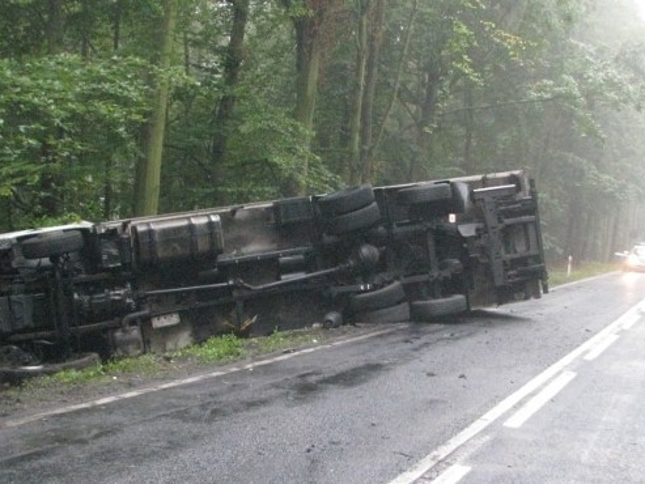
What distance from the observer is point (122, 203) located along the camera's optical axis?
16999 mm

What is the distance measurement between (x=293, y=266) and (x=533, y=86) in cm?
1752

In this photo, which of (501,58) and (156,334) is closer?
(156,334)

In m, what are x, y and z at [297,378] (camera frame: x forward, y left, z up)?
(7.91, 0.27, -1.50)

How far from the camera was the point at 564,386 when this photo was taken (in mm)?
7872

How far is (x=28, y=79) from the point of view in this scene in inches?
348

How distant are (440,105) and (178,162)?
1224cm

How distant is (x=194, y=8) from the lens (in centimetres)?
1521

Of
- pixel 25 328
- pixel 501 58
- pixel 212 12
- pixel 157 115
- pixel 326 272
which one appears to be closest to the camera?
pixel 25 328

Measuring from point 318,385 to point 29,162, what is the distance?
208 inches

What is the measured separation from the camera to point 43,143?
35.0 feet

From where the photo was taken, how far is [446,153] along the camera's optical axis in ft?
94.6

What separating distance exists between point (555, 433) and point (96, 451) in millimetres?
3701

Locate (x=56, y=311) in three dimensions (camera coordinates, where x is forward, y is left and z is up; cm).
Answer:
(826, 302, -80)

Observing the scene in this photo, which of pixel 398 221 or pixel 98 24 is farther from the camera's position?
pixel 98 24

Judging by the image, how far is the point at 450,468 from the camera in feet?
16.6

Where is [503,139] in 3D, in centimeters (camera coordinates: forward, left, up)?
(2803, -705, 401)

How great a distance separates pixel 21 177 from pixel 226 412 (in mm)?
5018

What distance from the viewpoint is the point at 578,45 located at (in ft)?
90.8

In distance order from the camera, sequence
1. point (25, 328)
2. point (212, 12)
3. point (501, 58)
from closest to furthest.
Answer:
1. point (25, 328)
2. point (212, 12)
3. point (501, 58)

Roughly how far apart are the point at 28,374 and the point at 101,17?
895 cm

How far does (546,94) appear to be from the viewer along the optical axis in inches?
983

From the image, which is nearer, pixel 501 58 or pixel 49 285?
pixel 49 285
